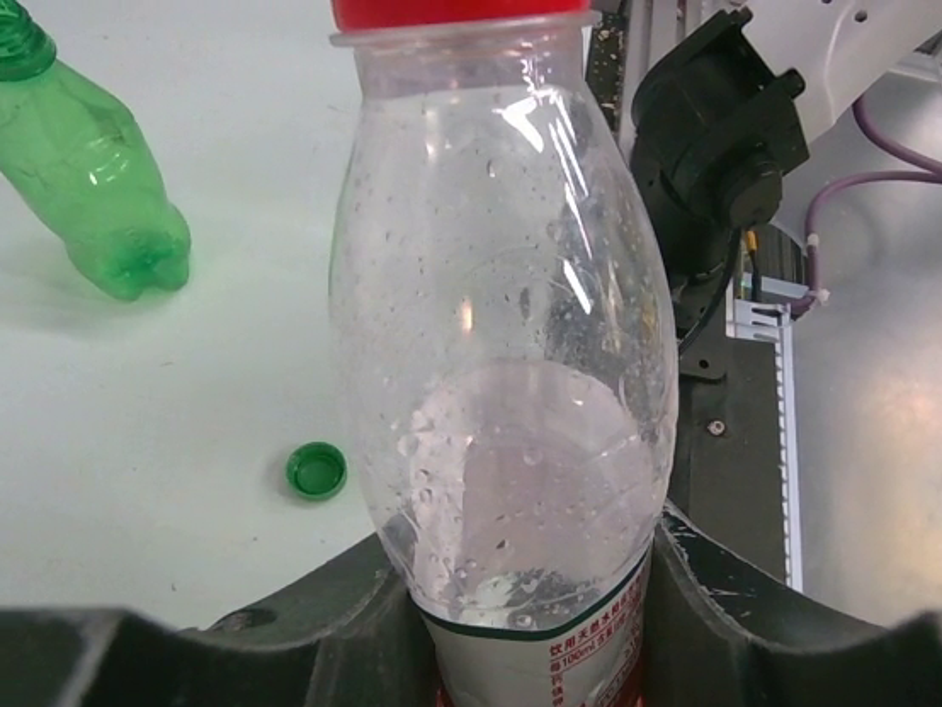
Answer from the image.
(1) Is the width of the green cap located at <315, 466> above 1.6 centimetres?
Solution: Yes.
